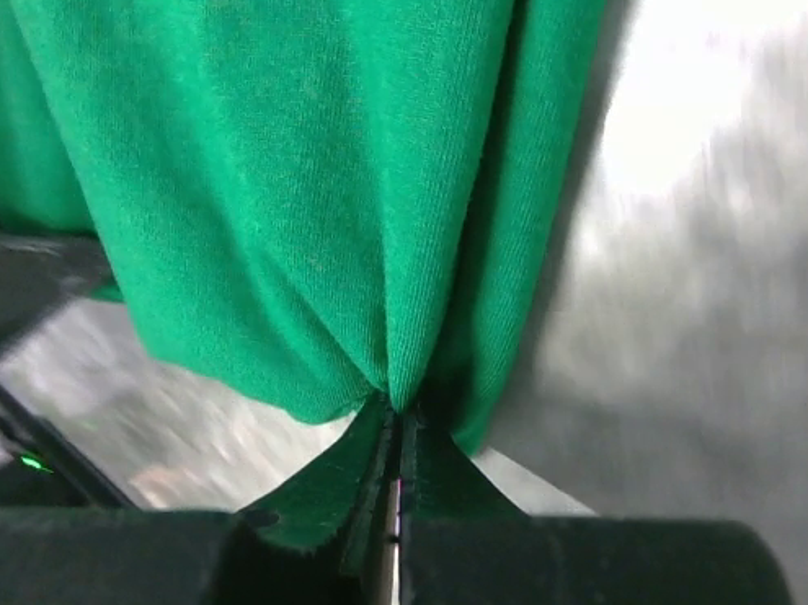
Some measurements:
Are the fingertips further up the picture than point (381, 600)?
yes
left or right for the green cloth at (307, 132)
left
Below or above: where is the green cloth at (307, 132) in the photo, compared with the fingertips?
above
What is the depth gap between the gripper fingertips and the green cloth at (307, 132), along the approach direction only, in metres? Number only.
0.023
